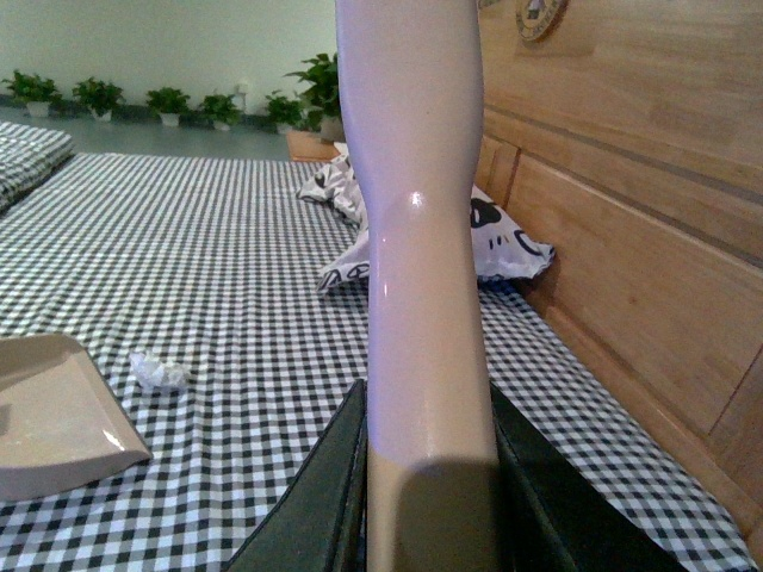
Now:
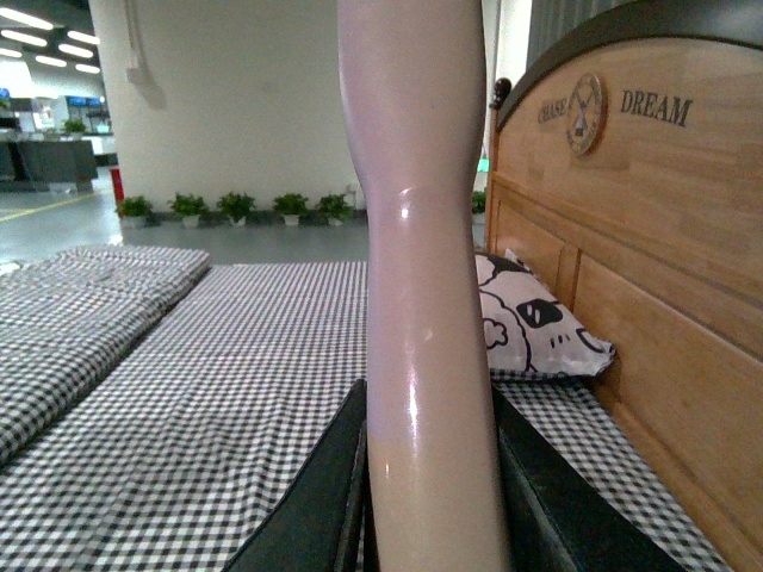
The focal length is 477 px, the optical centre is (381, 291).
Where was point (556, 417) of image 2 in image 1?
[492, 320]
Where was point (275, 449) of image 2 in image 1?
[185, 357]
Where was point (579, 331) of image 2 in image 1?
[518, 233]
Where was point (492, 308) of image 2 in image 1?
hidden
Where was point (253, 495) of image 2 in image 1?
[161, 410]
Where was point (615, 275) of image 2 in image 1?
[563, 174]
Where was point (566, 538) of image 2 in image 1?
on the gripper
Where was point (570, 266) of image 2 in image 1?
[506, 167]
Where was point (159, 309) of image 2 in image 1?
[5, 194]
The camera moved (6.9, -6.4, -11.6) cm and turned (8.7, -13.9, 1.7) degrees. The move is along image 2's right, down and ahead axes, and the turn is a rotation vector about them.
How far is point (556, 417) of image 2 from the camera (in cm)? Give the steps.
In image 1: (492, 320)
Lens distortion: small
Corrected for the turn = (492, 320) rotated by (-8.7, 13.9, -1.7) degrees = (630, 395)
Parallax in x = 630 - 556 = 74 px
Pixels from centre = 630 - 381 = 249 px
Depth = (focal length * move right - pixels from centre * move ahead) / parallax = (477 * 6.9 - 249 * (-11.6)) / 74 = (3291.3 - (-2888.4)) / 74 = 6179.7 / 74 = 83.5 cm
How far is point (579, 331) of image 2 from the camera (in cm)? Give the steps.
In image 1: (518, 233)
Lens distortion: small
Corrected for the turn = (518, 233) rotated by (-8.7, 13.9, -1.7) degrees = (653, 297)
Parallax in x = 653 - 579 = 74 px
Pixels from centre = 653 - 381 = 272 px
Depth = (focal length * move right - pixels from centre * move ahead) / parallax = (477 * 6.9 - 272 * (-11.6)) / 74 = (3291.3 - (-3155.2)) / 74 = 6446.5 / 74 = 87.1 cm
